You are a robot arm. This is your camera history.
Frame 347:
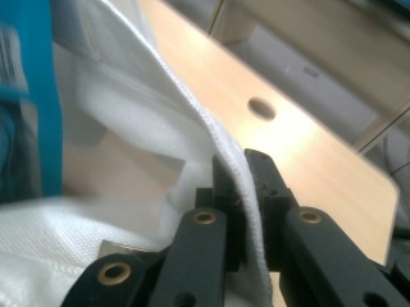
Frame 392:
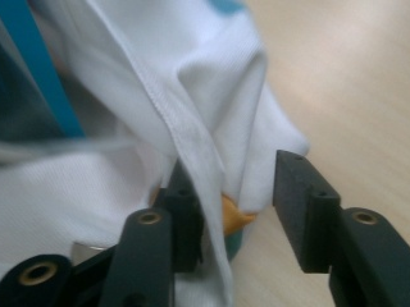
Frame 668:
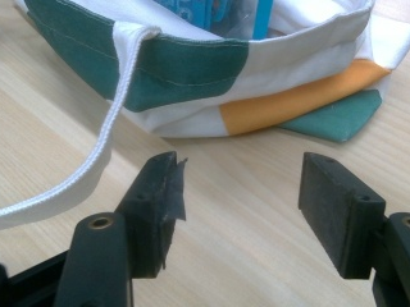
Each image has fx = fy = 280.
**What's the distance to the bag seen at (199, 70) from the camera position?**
Roughly 13.7 centimeters

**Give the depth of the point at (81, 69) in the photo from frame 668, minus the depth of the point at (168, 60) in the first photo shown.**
-23.9 centimeters

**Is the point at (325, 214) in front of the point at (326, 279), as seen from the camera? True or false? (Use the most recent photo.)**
True

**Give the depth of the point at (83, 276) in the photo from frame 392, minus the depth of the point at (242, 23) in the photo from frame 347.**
-201.0 centimeters

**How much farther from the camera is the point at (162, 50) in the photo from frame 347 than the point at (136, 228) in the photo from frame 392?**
37.3 centimeters

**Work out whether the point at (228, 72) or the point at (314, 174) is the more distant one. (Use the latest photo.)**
The point at (228, 72)

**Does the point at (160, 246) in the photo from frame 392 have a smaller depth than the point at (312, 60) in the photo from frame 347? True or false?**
True

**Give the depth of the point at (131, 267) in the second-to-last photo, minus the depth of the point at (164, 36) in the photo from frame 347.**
-41.7 centimeters

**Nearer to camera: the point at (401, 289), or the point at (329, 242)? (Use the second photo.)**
The point at (401, 289)

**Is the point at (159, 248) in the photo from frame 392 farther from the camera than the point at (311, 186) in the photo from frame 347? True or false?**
False

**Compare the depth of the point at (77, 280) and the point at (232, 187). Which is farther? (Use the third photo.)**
The point at (232, 187)

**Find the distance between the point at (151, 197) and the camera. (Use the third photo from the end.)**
Roughly 28.0 centimeters

